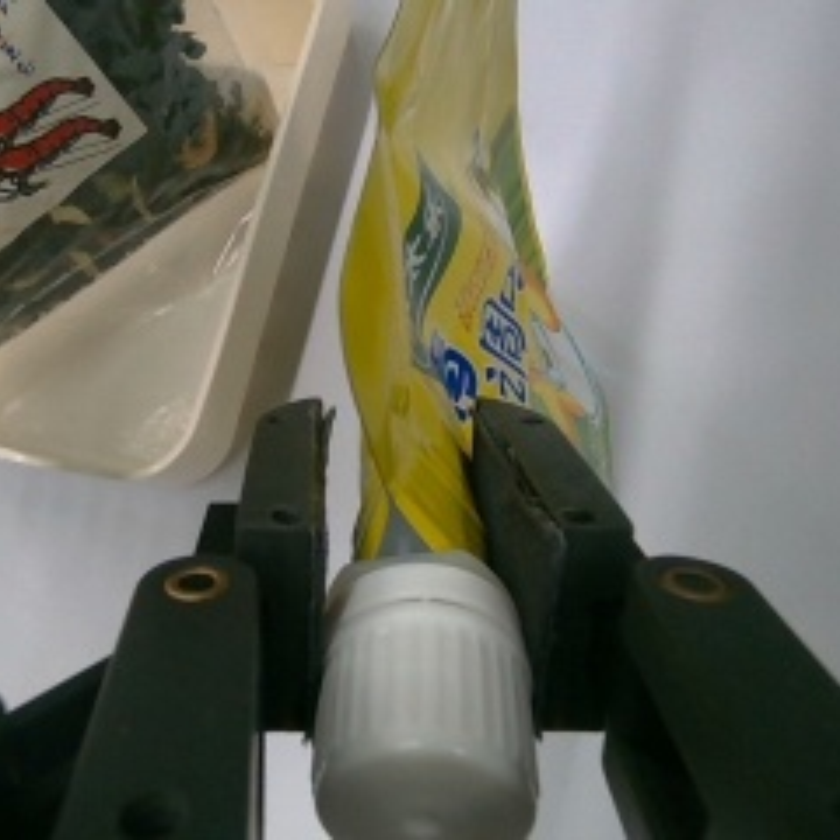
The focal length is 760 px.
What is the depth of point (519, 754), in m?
0.070
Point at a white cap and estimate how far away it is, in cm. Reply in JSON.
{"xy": [425, 701], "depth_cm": 7.1}
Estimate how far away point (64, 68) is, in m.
0.196
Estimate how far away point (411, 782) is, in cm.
6.9
